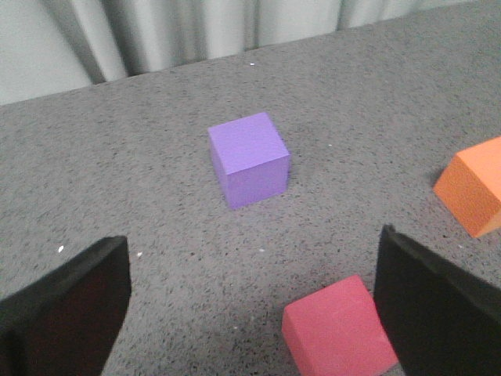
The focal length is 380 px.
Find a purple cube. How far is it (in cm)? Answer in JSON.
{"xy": [251, 157], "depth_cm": 34.5}
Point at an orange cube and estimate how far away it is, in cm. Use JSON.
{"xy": [468, 186], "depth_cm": 33.8}
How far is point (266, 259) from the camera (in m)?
0.348
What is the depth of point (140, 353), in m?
0.304
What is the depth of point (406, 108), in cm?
46.1
